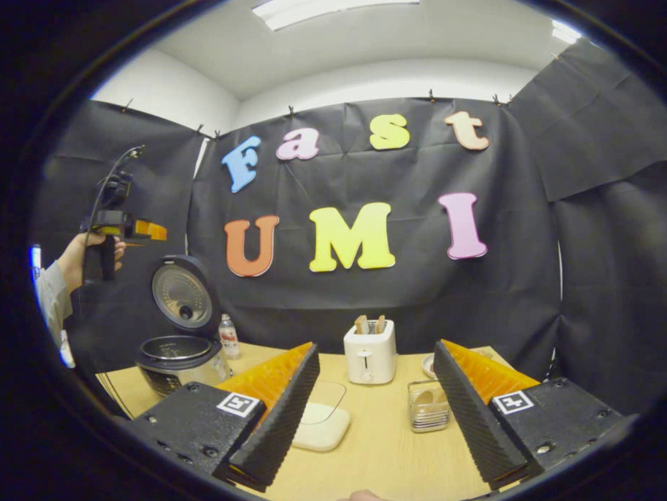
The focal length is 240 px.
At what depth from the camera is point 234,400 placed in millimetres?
69

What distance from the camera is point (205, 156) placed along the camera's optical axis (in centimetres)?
118.0

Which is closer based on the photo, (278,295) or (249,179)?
(278,295)

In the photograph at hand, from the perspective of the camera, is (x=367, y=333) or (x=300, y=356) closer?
(x=300, y=356)

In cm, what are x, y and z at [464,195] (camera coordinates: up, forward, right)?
(26.3, 79.7, 52.4)

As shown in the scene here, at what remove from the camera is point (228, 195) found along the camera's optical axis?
1113 mm

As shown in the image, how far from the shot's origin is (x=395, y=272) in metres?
0.854

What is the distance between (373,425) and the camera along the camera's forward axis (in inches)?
12.77

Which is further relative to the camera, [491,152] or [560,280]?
[491,152]

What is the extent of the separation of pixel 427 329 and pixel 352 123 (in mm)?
1164

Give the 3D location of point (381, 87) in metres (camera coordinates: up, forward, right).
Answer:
(1.177, 1.083, 0.242)

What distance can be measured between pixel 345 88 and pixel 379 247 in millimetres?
1391

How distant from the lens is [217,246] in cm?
104.6

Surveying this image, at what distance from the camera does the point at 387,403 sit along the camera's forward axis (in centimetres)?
40.3

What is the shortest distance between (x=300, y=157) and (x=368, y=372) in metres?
1.076

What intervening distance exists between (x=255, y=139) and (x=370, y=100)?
27.42 inches

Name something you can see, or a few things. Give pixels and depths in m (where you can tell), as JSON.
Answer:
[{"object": "table", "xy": [378, 451]}, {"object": "pale wooden spoon", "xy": [424, 397], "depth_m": 0.318}]

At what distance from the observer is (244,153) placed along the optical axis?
1158mm
